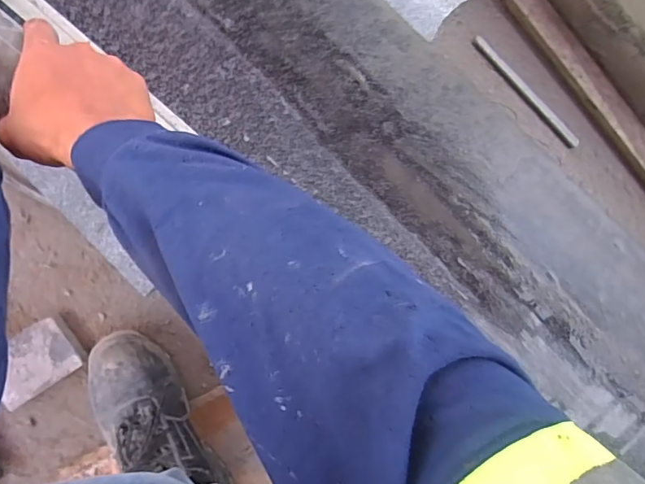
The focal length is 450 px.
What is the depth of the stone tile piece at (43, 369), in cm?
61.4
